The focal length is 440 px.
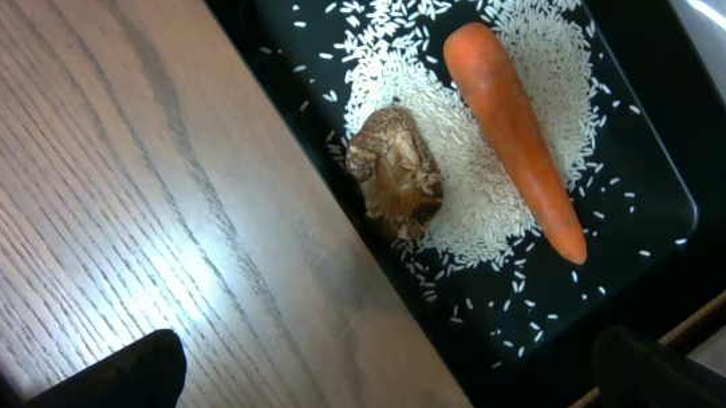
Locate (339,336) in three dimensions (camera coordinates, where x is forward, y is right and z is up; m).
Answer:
(0.239, -0.012, -0.072)

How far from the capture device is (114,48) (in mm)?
221

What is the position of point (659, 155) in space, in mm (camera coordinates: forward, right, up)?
(242, 174, 28)

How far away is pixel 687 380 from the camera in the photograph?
0.216ft

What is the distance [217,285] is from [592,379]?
0.196 m

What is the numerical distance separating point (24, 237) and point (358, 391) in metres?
0.187

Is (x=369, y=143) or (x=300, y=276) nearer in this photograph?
(x=369, y=143)

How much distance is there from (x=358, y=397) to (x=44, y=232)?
0.598 feet

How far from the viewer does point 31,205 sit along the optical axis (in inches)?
8.82

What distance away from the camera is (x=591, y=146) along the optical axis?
239 mm

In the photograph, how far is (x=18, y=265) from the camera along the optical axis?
0.226 meters

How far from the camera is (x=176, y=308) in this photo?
0.762 feet

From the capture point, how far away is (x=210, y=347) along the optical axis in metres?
0.235

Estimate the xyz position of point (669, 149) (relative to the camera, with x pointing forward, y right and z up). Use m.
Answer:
(0.241, 0.179, 0.032)

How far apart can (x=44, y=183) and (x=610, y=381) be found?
0.253m

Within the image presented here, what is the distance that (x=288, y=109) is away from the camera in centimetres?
22.5

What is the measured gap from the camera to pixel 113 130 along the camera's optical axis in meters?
0.224

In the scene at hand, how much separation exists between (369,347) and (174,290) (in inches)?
4.19

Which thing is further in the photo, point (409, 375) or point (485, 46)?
point (409, 375)

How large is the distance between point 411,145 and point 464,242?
0.213ft
